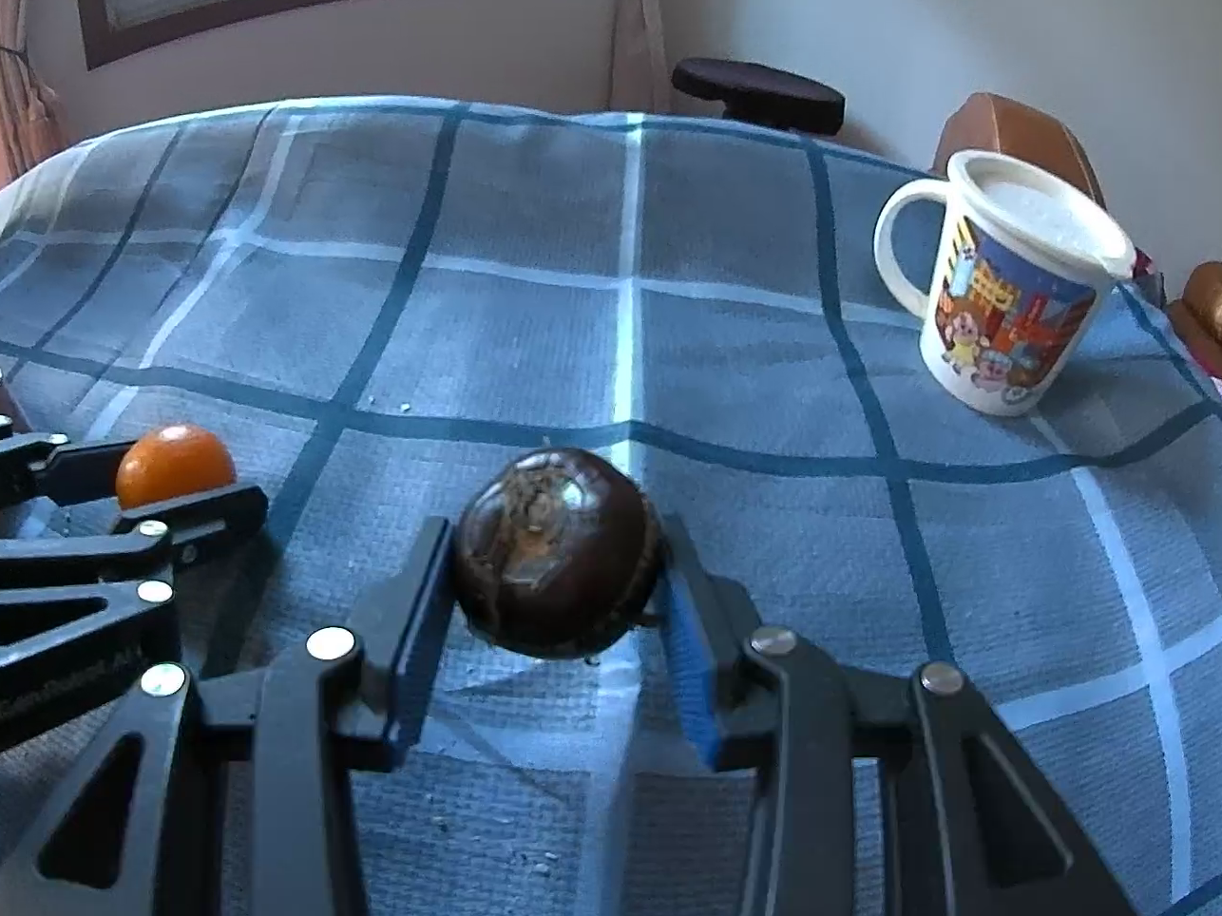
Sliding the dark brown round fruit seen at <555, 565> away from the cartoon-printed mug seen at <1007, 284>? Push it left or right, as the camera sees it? left
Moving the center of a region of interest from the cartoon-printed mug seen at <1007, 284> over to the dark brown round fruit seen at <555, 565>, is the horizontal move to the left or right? left
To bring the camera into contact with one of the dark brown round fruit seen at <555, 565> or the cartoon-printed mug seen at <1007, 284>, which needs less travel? the dark brown round fruit
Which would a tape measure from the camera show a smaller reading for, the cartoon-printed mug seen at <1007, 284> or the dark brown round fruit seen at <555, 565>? the dark brown round fruit
